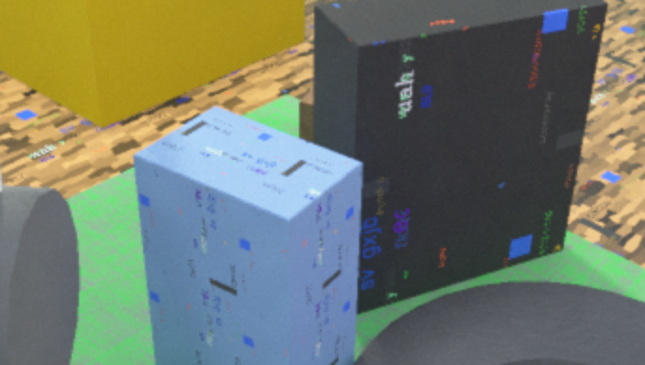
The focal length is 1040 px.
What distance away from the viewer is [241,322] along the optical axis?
1.869 feet

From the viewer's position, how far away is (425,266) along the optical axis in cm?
68.5

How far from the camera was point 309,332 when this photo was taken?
1.867 feet

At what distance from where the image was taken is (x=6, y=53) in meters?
2.20

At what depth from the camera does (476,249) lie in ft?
2.29

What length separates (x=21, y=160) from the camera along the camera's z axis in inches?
77.64

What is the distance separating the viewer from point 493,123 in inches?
25.35

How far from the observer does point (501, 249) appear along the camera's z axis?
709mm
